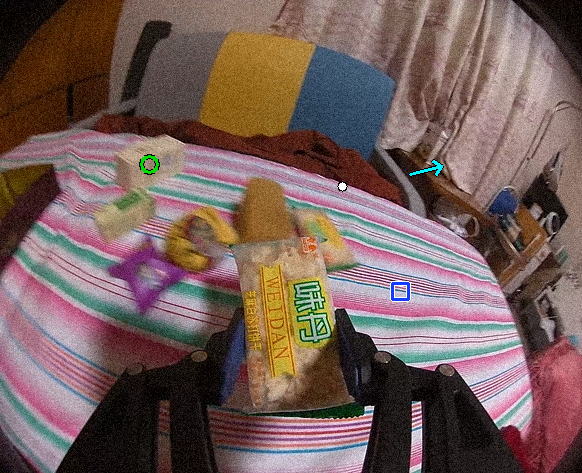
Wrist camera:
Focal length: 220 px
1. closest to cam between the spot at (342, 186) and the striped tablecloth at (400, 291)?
striped tablecloth at (400, 291)
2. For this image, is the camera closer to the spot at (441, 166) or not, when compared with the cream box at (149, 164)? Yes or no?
No.
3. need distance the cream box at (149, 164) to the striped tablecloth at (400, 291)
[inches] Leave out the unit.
14.6
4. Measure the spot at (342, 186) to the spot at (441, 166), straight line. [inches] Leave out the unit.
35.0
